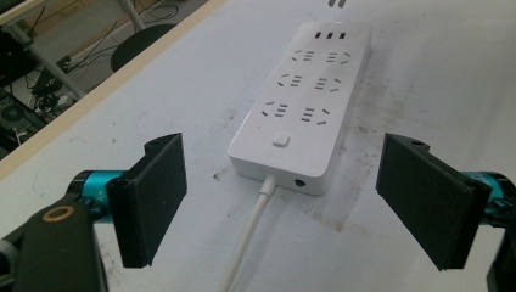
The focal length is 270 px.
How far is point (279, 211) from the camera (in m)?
0.217
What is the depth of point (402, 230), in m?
0.188
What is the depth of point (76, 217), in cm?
6.3
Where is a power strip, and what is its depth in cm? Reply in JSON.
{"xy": [287, 140], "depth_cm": 22.0}
